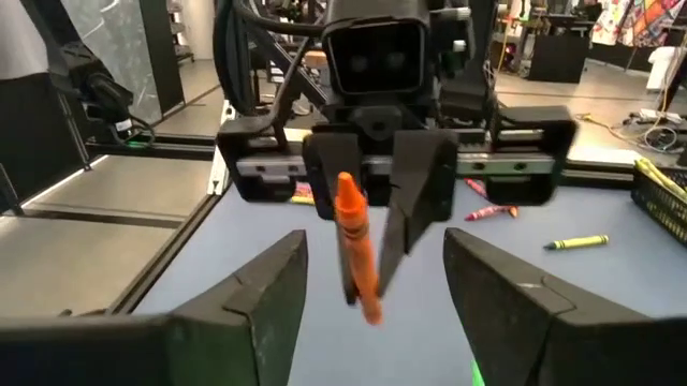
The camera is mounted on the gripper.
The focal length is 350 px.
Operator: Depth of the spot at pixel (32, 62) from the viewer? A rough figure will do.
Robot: 167 centimetres
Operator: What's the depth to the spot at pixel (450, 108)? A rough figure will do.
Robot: 50 centimetres
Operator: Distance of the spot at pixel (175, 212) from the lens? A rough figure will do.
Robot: 179 centimetres
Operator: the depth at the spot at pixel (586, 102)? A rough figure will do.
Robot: 386 centimetres
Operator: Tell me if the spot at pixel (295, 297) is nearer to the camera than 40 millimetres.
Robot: no
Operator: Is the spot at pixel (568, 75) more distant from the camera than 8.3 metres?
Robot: no
